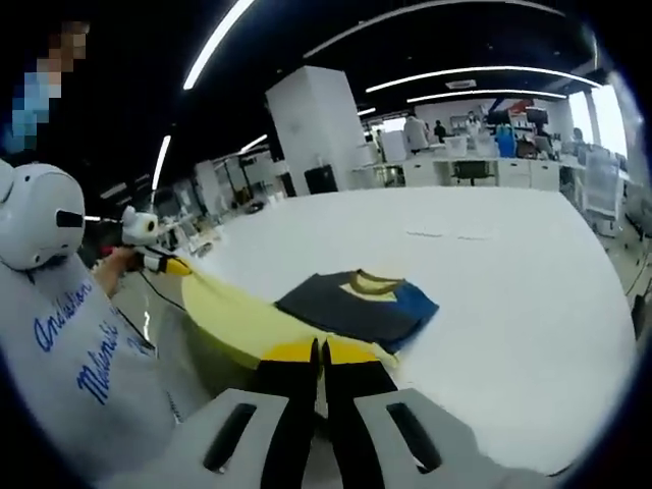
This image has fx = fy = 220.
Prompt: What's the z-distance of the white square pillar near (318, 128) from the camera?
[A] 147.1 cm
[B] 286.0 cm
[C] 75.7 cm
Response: B

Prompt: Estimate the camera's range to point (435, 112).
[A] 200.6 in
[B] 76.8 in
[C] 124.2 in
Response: A

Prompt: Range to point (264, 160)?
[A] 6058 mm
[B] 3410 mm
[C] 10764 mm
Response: A

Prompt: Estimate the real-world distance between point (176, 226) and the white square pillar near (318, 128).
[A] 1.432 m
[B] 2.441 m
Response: B

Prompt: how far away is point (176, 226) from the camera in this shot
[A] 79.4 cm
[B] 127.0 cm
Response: B

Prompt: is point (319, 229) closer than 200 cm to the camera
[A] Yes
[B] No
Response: A

